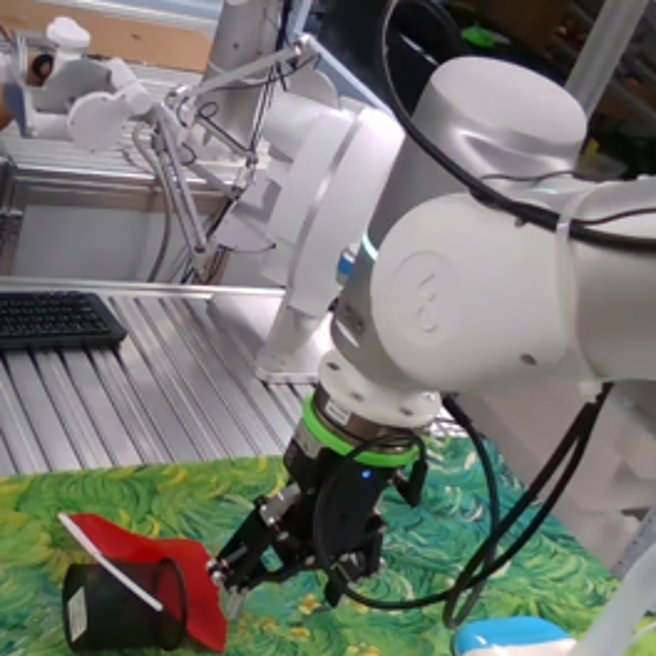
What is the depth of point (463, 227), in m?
0.536
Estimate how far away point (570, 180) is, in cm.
59.7
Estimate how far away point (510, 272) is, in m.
0.517
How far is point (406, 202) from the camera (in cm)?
69.2
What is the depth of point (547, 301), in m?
0.506
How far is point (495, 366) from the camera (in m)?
0.539
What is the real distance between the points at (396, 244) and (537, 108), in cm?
14.1
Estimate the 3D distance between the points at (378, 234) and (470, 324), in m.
0.196
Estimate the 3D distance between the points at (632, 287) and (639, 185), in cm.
5.1
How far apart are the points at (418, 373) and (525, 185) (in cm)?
12.2
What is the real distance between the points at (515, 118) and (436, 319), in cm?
15.4
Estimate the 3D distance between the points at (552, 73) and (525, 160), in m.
0.057
